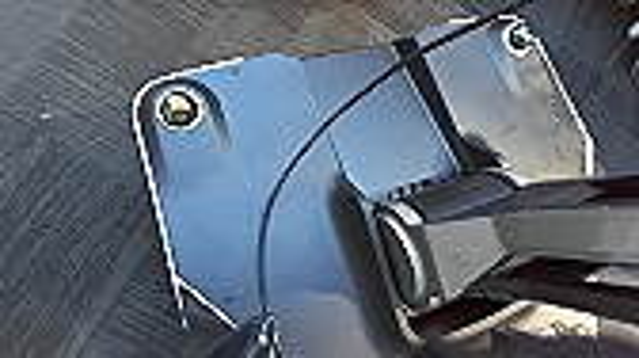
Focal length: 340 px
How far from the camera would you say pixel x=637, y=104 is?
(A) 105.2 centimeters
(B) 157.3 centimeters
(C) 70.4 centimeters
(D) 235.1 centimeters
(A) 105.2 centimeters
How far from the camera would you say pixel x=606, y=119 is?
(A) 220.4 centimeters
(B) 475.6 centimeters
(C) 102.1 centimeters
(C) 102.1 centimeters
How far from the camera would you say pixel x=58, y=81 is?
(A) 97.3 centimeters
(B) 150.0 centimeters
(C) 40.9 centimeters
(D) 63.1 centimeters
(D) 63.1 centimeters
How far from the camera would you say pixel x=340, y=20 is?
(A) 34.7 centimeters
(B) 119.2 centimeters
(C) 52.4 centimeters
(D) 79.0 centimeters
(D) 79.0 centimeters
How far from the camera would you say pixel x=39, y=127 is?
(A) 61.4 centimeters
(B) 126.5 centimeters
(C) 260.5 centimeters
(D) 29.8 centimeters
(A) 61.4 centimeters
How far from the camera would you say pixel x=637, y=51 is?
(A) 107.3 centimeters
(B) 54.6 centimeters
(A) 107.3 centimeters
